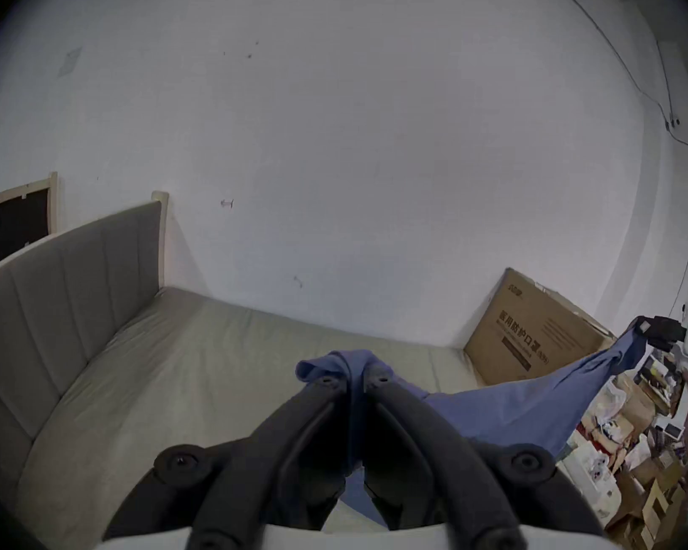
* **relative depth point x=369, y=273 wrt point x=264, y=406:** 15.0 in.
* **point x=197, y=393 camera depth:** 20.2 in.
* **range point x=557, y=243 to point x=447, y=295:** 29.5 in.
* **Distance (point x=330, y=155, point x=369, y=273):** 18.4 in.
* **depth at point x=447, y=295:** 40.4 in.
* **front-most of point x=557, y=243, point x=295, y=125:** Point x=295, y=125.
